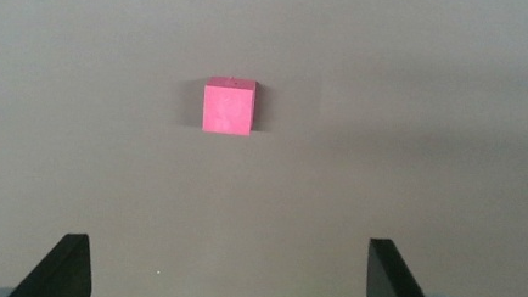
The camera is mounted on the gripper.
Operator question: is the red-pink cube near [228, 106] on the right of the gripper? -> No.
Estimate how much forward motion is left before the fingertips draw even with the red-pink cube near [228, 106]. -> It's 42 cm.
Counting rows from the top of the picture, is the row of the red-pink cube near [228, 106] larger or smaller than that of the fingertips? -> The row number is smaller for the red-pink cube near [228, 106].
